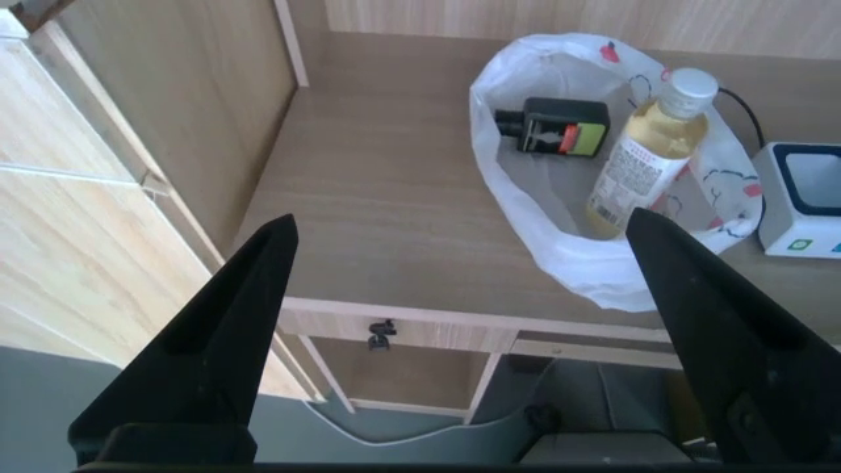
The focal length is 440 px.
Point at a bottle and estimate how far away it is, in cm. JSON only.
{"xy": [664, 132], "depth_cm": 35.9}
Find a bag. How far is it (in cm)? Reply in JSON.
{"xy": [580, 66], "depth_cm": 49.1}
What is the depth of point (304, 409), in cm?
102.1
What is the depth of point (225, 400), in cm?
8.8
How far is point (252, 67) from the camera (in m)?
0.486
